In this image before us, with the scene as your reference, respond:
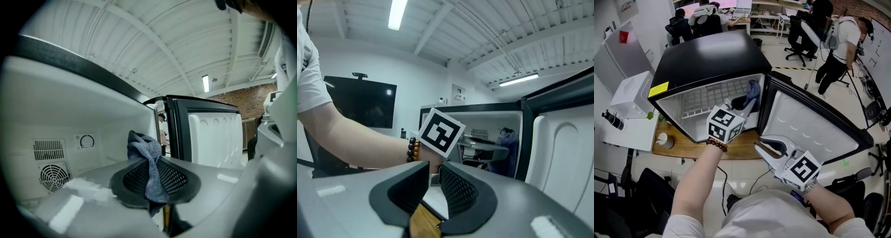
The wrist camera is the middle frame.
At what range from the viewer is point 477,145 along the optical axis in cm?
17.4

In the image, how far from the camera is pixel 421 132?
16.6cm

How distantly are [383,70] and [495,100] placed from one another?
4.250 metres

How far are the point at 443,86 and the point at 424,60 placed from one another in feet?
2.653

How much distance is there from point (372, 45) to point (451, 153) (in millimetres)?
2576

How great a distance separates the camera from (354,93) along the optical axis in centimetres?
105.4

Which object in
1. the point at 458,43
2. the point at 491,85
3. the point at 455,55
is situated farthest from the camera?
the point at 491,85

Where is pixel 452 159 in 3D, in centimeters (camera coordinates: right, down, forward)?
(1.3, 7.0, 16.1)

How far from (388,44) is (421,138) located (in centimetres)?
253.4

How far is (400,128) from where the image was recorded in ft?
5.827

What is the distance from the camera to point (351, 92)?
1030 mm

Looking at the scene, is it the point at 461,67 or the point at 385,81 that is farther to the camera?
the point at 461,67

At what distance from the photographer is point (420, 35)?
158.7 cm

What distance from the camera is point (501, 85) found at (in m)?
2.796

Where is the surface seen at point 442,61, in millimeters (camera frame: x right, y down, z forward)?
(-51, -1588, 2427)

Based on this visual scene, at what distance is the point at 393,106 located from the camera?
1.398 meters

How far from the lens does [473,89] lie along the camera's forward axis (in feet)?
9.209

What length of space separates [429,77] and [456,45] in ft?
3.305

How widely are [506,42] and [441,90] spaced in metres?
1.865

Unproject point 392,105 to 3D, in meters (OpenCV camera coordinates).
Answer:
(-0.840, -0.215, 1.385)

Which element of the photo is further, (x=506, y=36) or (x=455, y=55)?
(x=455, y=55)

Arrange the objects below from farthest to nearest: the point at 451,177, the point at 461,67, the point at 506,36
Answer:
1. the point at 461,67
2. the point at 506,36
3. the point at 451,177

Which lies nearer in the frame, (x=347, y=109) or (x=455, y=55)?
(x=347, y=109)
